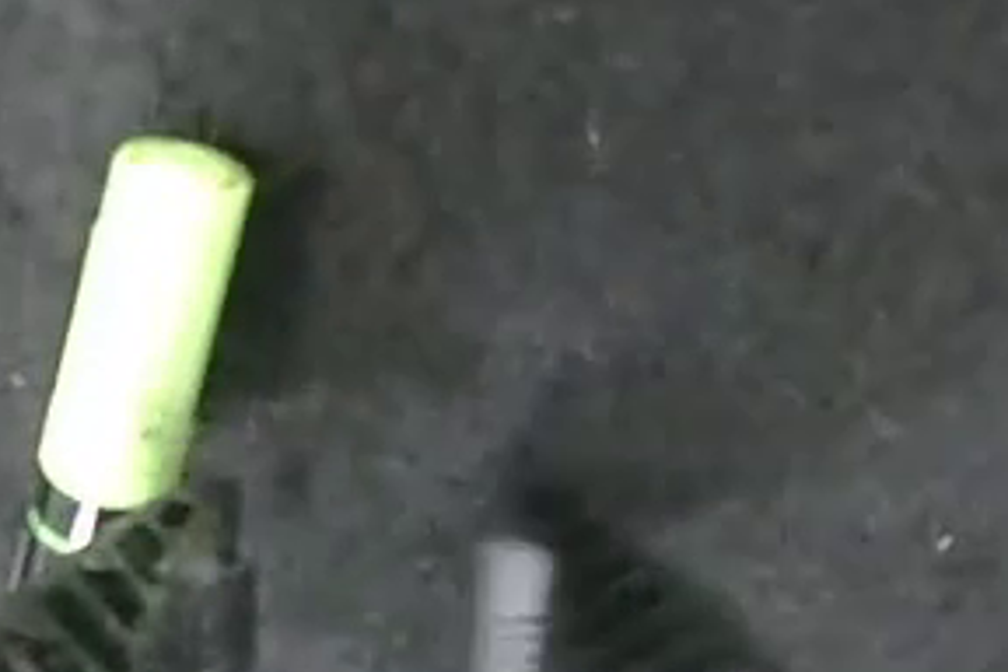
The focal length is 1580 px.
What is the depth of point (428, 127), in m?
0.114
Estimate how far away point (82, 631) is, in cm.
10.8
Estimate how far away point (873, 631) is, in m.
0.133
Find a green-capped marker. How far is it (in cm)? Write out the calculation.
Position in the image: (169, 211)
Endpoints: (66, 349), (202, 383)
Span in the image = √((202 − 66)² + (383 − 349)²) = 140 px
Physical span ≈ 1.0 cm
Depth = focal length × physical span / span in the image = 1580 × 1.0 / 140 = 11.3 cm
